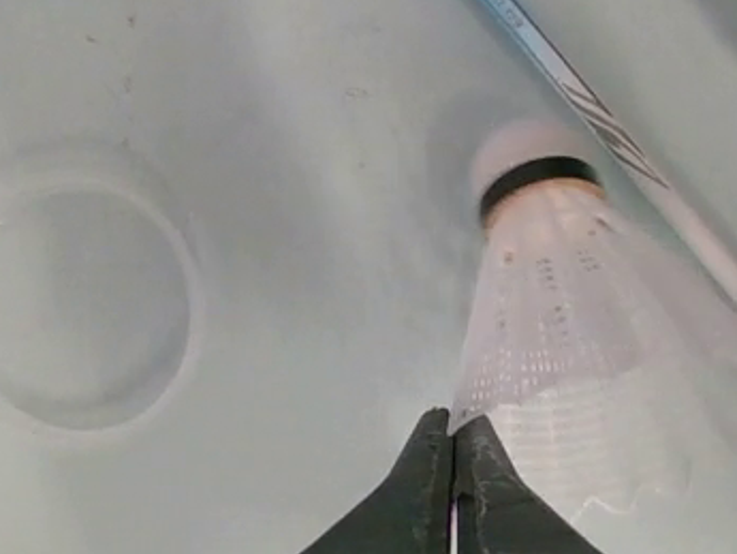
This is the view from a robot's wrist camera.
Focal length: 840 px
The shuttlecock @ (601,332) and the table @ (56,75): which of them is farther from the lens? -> The table.
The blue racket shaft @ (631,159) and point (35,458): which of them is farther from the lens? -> Point (35,458).
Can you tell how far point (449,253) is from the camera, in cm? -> Roughly 19.8 cm.
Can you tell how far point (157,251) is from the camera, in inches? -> Roughly 8.3 in.
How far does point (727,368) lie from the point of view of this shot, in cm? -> Roughly 16.3 cm.
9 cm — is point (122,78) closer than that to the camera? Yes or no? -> No.
